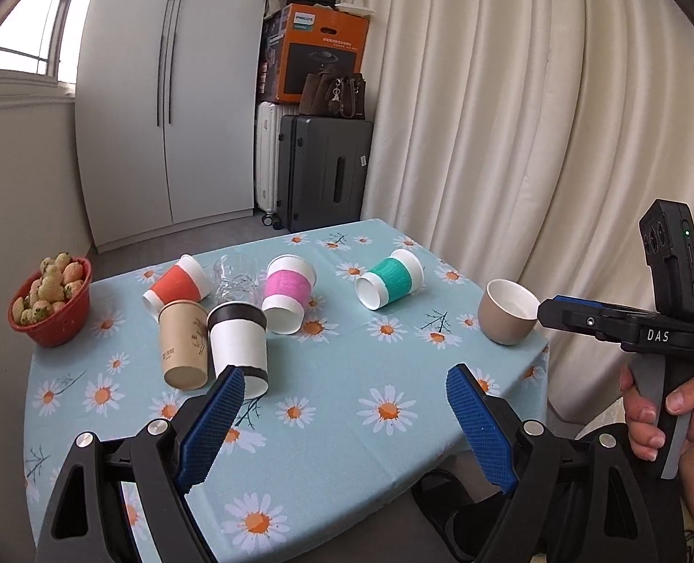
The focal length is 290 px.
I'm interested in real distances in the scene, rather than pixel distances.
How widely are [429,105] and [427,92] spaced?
5.6cm

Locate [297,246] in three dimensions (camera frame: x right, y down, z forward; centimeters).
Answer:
(-9.8, -6.9, 56.9)

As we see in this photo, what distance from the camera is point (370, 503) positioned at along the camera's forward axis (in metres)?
0.213

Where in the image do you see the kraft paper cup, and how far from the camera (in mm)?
(184, 346), 267 mm

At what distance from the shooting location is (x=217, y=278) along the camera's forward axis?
1.211ft

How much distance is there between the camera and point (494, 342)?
40.3 cm

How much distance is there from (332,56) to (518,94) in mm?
905

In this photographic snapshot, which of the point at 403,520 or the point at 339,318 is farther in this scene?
the point at 403,520

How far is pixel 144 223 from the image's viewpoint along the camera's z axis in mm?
1303

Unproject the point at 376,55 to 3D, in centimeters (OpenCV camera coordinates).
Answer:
(14.3, -110.4, 109.3)

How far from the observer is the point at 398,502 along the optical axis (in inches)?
20.44

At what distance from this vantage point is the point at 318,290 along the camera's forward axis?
46.3 centimetres

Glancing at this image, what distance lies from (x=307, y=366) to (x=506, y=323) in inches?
10.89

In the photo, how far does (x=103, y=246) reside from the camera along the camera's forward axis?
1200 millimetres

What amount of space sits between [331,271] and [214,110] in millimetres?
1292

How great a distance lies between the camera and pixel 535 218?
2.367ft

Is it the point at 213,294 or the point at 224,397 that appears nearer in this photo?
the point at 224,397
